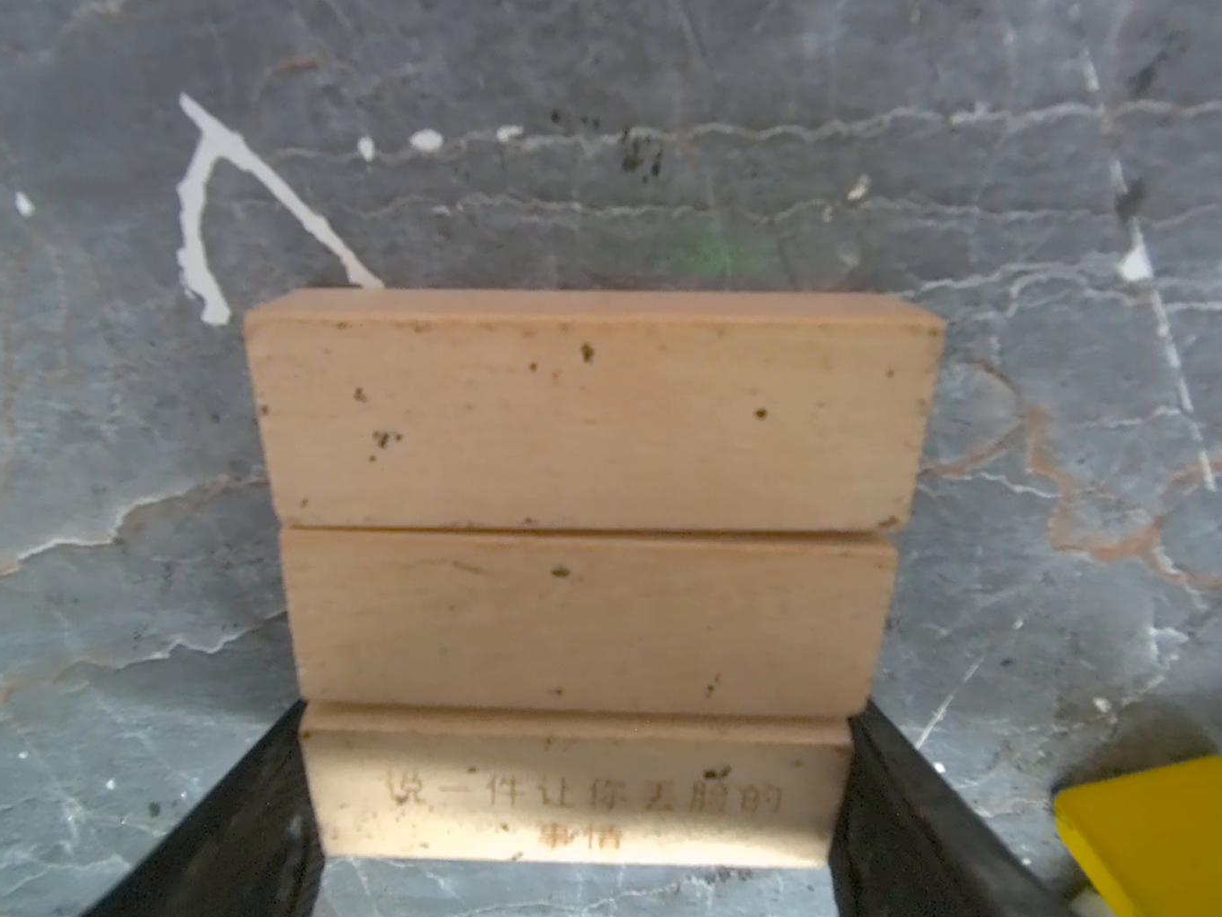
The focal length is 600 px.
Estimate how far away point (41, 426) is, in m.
0.08
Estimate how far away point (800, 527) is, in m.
0.07
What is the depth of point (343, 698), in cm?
7.9
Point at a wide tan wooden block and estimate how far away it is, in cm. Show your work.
Location: (446, 408)
Edges: (259, 408), (927, 414)
Size in pixels = √((927 − 259)² + (414 − 408)²) = 668 px
Physical size ≈ 7.4 cm
Depth = focal length × physical size ÷ size in pixels = 600 × 7.4 ÷ 668 = 6.6 cm
